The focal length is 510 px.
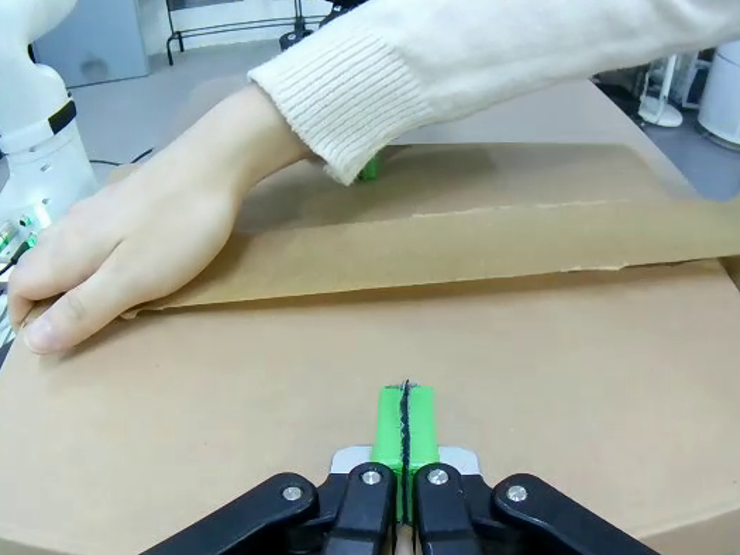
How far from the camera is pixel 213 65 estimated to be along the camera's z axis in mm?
3345

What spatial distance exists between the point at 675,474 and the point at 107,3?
3987mm

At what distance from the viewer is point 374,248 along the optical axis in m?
0.22

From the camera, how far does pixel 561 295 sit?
0.666ft

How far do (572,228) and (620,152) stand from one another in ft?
0.41

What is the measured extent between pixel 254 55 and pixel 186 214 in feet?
12.18

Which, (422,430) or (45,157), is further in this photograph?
(45,157)

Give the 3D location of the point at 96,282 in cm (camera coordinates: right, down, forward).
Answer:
(-11.0, 0.2, 18.6)

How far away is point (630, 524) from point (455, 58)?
0.640ft

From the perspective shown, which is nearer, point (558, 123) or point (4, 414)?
point (4, 414)

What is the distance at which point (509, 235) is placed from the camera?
0.714 feet

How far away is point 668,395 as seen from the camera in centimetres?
16.3

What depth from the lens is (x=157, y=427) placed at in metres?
0.16

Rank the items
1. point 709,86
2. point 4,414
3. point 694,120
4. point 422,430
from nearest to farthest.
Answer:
1. point 422,430
2. point 4,414
3. point 709,86
4. point 694,120

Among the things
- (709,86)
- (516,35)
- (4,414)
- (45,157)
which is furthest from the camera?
(709,86)

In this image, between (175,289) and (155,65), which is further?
(155,65)

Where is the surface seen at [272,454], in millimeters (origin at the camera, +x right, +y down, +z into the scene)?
(-31, 57, 155)

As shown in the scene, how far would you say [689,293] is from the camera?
199mm

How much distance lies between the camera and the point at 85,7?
9.674ft

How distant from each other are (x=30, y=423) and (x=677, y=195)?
1.787 feet

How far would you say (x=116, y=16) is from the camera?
302.0cm

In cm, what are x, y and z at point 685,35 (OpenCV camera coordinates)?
(16.4, -12.6, 21.0)

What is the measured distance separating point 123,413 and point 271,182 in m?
0.17
